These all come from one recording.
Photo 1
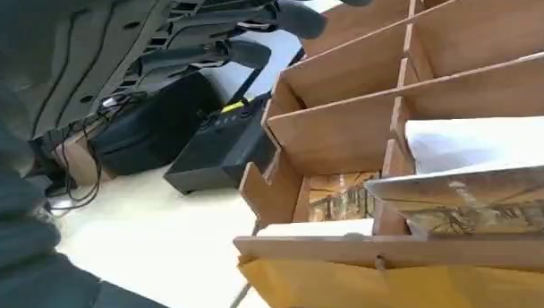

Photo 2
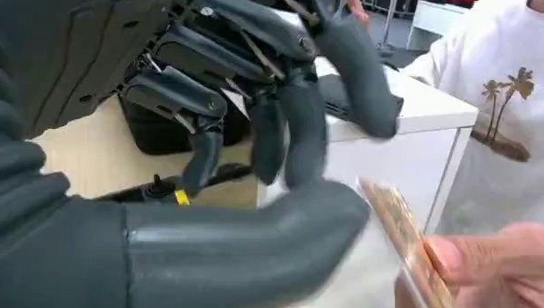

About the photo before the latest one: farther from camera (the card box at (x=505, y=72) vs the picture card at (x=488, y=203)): card box
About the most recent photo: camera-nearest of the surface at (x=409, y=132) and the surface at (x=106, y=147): surface at (x=409, y=132)
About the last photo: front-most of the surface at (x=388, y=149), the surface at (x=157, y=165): surface at (x=388, y=149)
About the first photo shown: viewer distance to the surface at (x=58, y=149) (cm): 102.4
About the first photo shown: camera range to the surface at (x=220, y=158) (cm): 46.4
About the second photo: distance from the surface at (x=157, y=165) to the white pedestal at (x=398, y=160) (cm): 43.9
